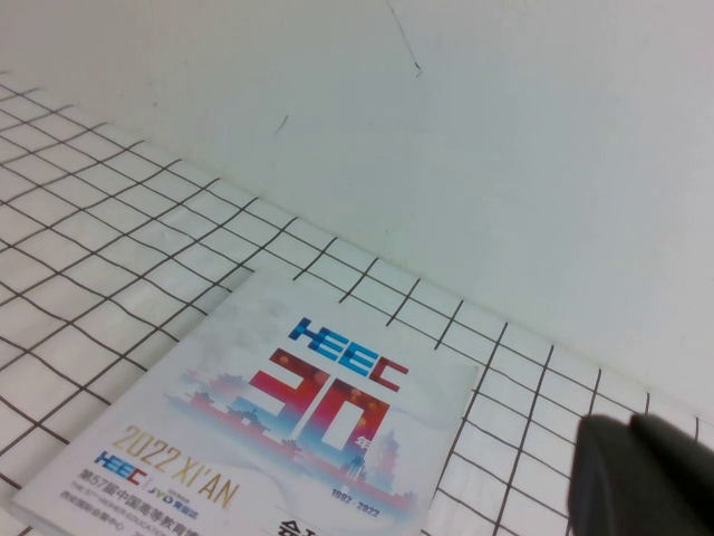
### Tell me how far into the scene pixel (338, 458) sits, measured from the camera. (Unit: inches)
18.0

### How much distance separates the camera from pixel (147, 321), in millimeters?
526

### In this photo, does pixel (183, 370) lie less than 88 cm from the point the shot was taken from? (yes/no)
yes

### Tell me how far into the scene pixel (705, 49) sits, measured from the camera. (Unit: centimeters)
47.1

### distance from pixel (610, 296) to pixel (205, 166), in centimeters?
42.4

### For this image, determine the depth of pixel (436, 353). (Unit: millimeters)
581

